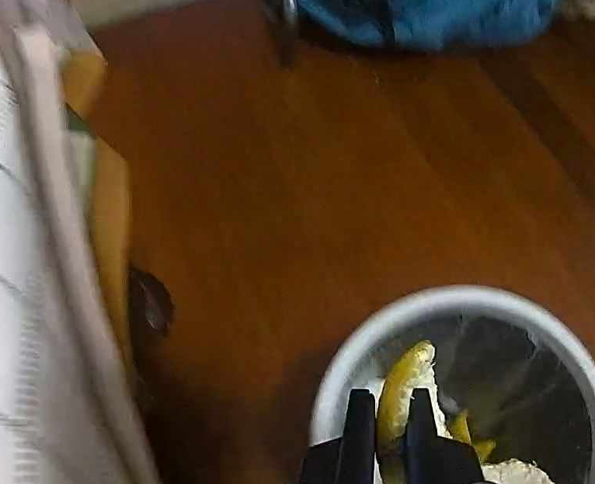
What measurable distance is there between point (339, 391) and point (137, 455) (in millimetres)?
153

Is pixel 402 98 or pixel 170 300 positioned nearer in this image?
pixel 170 300

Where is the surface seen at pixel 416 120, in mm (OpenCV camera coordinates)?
(213, -227, 840)

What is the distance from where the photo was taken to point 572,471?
1.058 ft

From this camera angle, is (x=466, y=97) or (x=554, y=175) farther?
(x=466, y=97)

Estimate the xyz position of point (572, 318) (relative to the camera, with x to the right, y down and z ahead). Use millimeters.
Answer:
(420, 116, 641)

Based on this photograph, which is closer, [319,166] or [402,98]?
[319,166]

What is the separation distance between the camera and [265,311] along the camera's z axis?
2.167 ft

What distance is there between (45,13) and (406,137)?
750 mm

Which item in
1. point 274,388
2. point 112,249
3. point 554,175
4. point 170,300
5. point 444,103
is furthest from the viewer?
point 444,103

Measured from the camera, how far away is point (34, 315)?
208 mm

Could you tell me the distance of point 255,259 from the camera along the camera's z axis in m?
0.701

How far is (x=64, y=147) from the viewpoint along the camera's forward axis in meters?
0.299

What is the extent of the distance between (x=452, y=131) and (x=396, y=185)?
175mm

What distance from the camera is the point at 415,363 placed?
0.451 ft

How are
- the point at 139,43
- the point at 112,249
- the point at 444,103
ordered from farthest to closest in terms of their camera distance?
the point at 139,43 > the point at 444,103 > the point at 112,249

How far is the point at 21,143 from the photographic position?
258 mm

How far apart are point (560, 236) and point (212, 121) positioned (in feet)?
2.107

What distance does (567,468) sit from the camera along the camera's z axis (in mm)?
333

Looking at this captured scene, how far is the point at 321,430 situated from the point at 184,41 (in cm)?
90.2

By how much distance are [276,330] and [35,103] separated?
0.448m

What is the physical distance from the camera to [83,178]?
0.357m

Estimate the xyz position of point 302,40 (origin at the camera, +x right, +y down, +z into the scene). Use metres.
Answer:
(-0.002, -0.429, 0.955)
